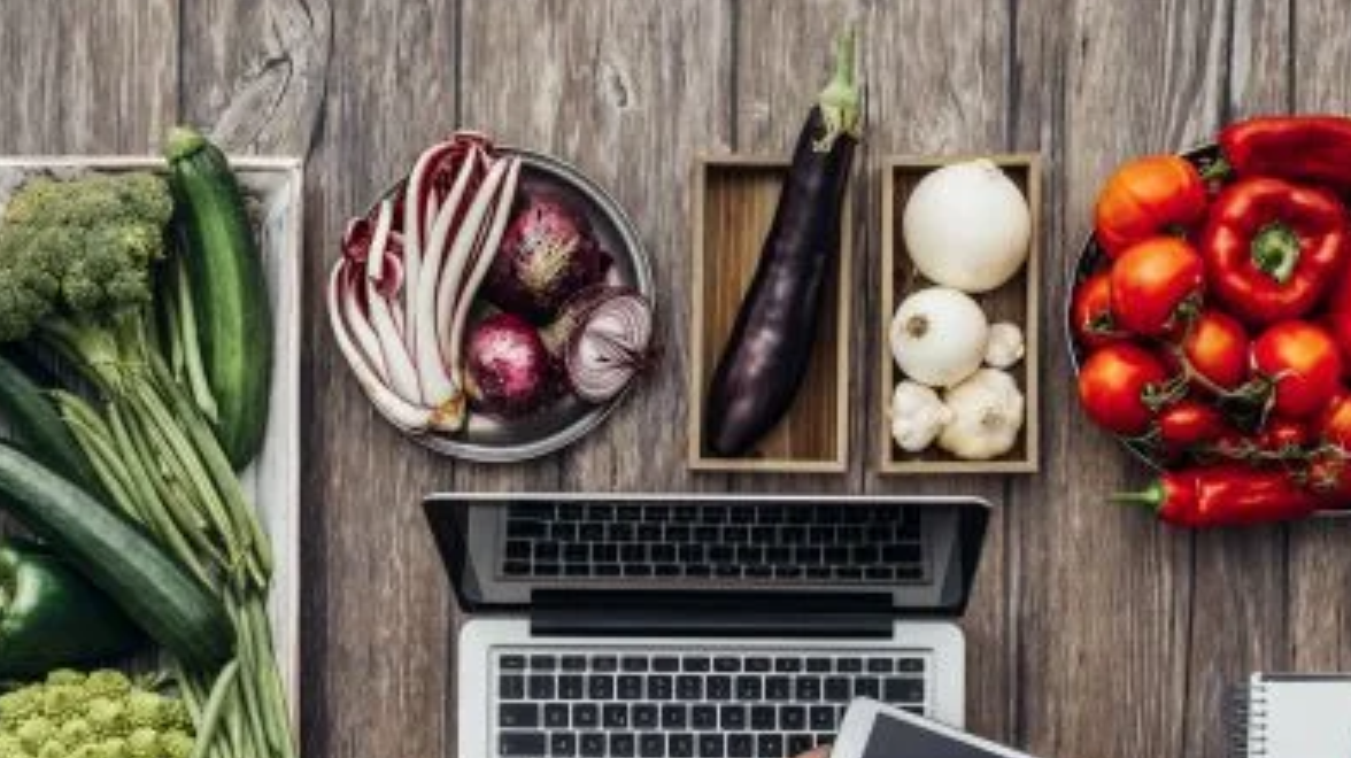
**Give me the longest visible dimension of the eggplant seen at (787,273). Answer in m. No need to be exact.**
Probably 0.3 meters.

